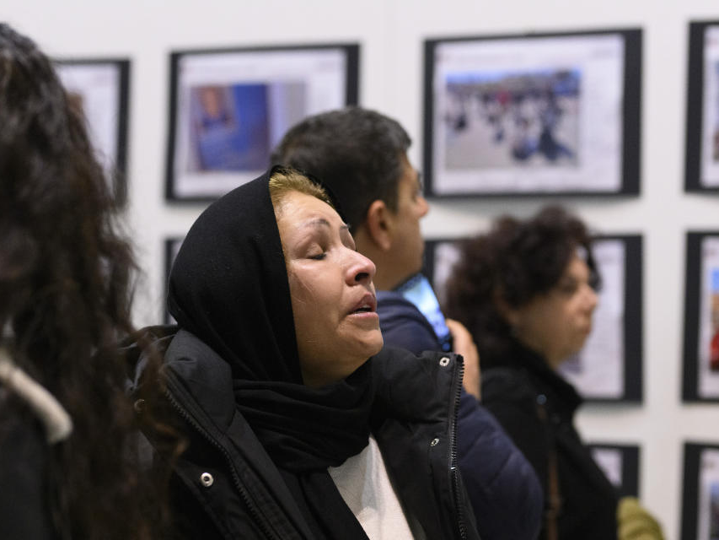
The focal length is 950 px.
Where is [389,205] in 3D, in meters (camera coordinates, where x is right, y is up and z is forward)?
(0.07, 0.15, 2.20)

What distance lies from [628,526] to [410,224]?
1.39 meters

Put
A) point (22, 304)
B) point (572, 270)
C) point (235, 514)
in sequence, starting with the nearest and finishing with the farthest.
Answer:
1. point (22, 304)
2. point (235, 514)
3. point (572, 270)

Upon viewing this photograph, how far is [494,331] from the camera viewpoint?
3.01 meters

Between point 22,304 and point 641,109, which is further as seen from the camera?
point 641,109

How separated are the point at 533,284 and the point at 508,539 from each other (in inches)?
47.8

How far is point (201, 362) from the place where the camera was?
1.52 meters

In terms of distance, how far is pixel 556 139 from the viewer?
334 centimetres

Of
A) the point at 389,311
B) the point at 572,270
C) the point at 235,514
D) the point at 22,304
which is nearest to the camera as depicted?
the point at 22,304

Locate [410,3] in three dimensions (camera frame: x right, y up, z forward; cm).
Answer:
(19, 97, 346)

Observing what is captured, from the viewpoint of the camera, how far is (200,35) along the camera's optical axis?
3.62 m

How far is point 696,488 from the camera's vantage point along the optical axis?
10.7 ft

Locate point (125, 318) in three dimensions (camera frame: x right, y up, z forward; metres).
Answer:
(-0.30, -0.06, 1.21)

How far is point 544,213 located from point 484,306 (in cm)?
39

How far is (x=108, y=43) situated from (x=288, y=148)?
176 centimetres

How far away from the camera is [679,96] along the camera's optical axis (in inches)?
129

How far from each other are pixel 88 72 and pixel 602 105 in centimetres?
196

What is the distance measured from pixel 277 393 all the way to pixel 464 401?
591 millimetres

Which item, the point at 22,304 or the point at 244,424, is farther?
the point at 244,424

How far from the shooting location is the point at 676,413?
326cm

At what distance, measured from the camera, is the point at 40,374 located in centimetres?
104

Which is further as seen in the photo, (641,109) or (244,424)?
(641,109)

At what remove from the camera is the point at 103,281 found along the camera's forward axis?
1159 millimetres
